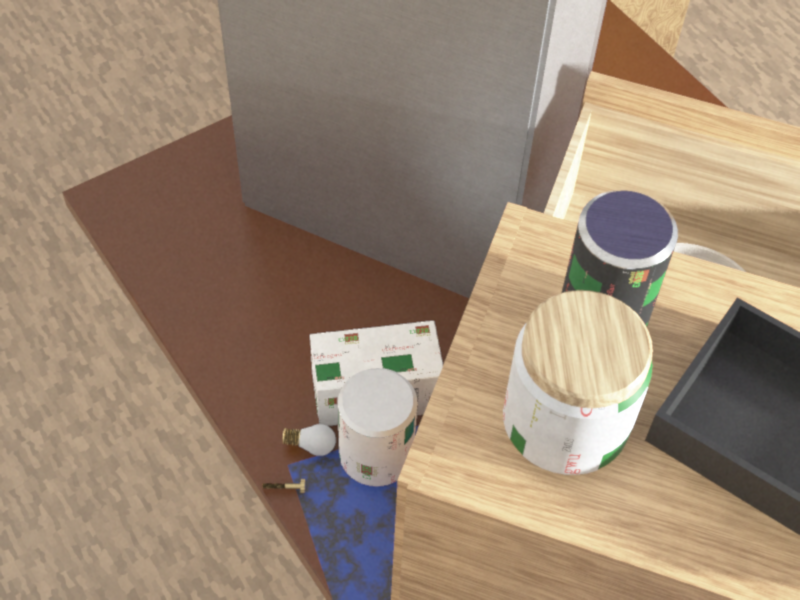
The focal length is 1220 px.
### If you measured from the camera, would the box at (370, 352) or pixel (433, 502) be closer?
Pixel (433, 502).

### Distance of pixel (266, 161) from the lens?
131.6 cm.

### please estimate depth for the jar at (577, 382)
76.0 cm.

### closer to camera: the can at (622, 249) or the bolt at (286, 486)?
The can.

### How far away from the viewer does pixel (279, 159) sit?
130.2 cm.

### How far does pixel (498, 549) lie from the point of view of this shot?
85.8 cm.

